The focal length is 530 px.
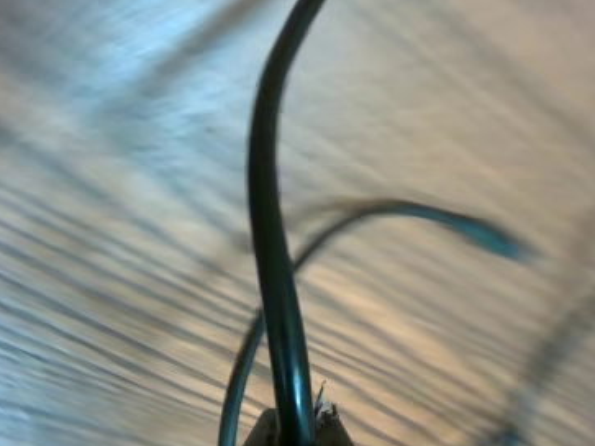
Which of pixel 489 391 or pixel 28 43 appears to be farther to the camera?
pixel 489 391

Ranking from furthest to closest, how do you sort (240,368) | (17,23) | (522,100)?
(522,100) → (240,368) → (17,23)

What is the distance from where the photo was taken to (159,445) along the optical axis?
6.27 inches

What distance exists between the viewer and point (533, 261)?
8.47 inches

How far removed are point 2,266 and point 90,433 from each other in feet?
0.18

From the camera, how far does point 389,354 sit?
192 millimetres

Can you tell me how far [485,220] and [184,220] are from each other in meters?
0.11

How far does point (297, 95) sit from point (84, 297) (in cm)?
7.9

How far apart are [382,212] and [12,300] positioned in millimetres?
110

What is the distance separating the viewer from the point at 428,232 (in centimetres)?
18.6

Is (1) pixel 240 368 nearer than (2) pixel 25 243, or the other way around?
(2) pixel 25 243

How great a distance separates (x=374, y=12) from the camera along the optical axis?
156mm

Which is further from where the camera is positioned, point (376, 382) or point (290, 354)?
point (376, 382)

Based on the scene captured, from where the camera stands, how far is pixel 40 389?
0.458ft

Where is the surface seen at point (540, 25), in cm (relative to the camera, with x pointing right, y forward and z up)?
(8.4, 18.5, 6.8)

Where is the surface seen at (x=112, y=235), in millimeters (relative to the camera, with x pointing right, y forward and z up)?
(-48, 139, -3)

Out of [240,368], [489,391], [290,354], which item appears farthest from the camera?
[489,391]

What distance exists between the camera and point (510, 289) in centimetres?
21.2

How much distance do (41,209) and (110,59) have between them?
0.129 ft

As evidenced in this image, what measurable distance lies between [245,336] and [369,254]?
0.160ft

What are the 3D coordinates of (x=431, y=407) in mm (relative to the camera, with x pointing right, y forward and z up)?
(54, 210, -74)

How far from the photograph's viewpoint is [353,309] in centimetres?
17.9

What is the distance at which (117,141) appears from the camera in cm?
13.4
